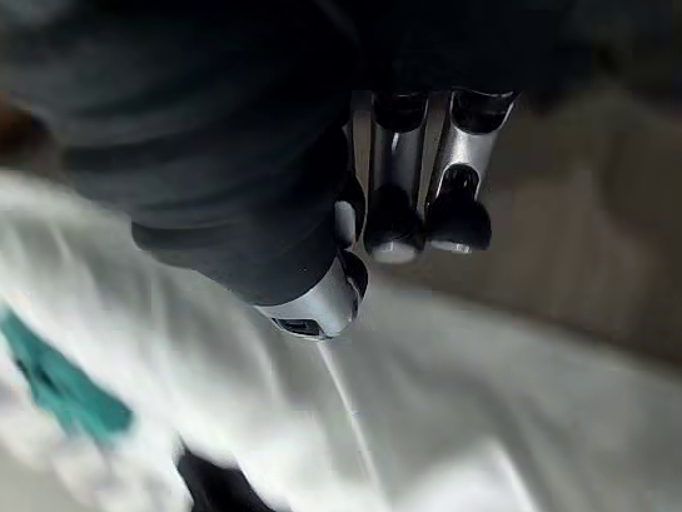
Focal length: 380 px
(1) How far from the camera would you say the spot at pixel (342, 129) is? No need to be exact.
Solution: About 76 millimetres.
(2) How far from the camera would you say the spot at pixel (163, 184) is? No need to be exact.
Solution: About 54 millimetres.
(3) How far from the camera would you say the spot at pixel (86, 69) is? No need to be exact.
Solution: About 42 millimetres.
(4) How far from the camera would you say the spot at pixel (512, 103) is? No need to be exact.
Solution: About 111 millimetres.
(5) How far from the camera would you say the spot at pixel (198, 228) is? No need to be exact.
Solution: About 65 millimetres.
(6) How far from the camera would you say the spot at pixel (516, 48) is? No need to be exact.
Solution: About 82 millimetres.
